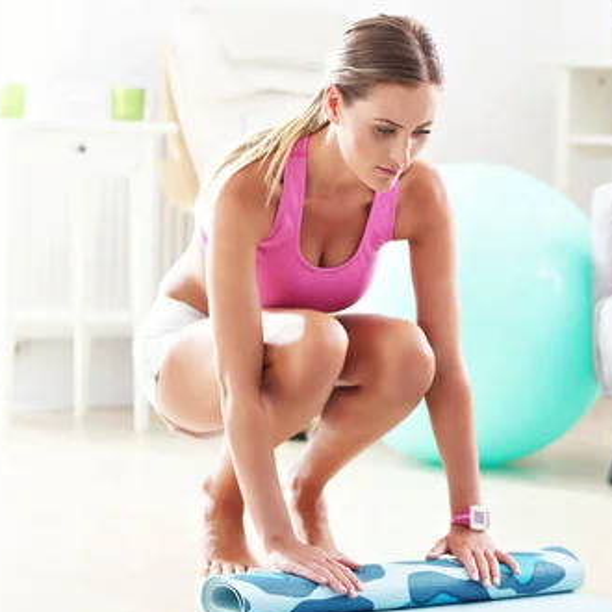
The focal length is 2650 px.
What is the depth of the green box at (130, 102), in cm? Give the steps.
Edge pixels: (110, 103), (145, 103)
Actual span ≈ 7.9 cm
Apparent span = 145 - 110 = 35 px
Depth = focal length · actual span / apparent span = 2650 · 7.9 / 35 = 598.1 cm
